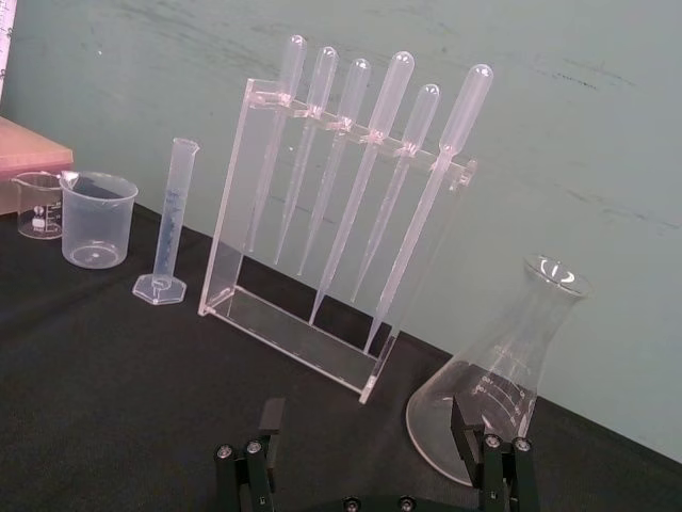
Find out if the spot at (153, 26) is farther than 41cm from the camera
(1) No
(2) Yes
2
How far from the camera would you say the spot at (32, 225) is?
(1) 16.7cm
(2) 36.4cm
(3) 79.3cm
2
I need to know if the spot at (417, 452) is closer than 60cm to the camera.
(1) Yes
(2) No
1
Distance of the spot at (589, 266) from the lens?
(1) 107.8cm
(2) 15.4cm
(3) 29.5cm
(4) 56.4cm
4
What's nearer the camera in this picture, the spot at (623, 81) or the spot at (130, 134)?
(1) the spot at (623, 81)
(2) the spot at (130, 134)
1
how far away is the spot at (245, 32) from the camera in this shot
(1) 128.5cm
(2) 64.0cm
(3) 258.0cm
2
Distance, the spot at (153, 26) to the spot at (589, 266)?
(1) 77.0cm
(2) 214.9cm
(3) 46.1cm
(4) 128.6cm
1
Distance from the spot at (32, 225) to the spot at (623, 81)?
(1) 23.6cm
(2) 33.0cm
(3) 64.9cm
(4) 46.3cm
3
